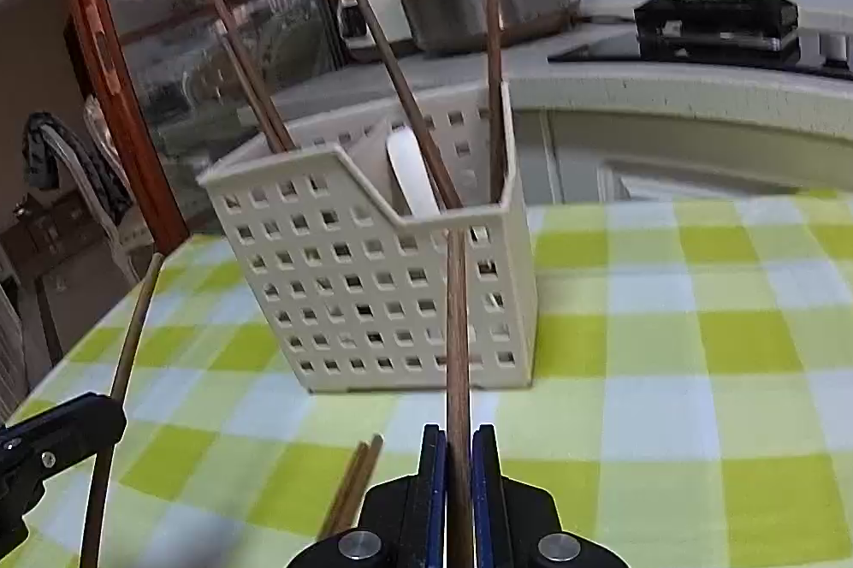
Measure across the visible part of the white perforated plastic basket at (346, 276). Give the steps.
True size ≈ 16.4 cm
Opposite edges: (350, 107), (390, 388)
Apparent size = √((390 - 350)² + (388 - 107)²) = 284 px
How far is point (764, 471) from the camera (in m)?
0.202
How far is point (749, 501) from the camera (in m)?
0.192
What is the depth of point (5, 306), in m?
2.380
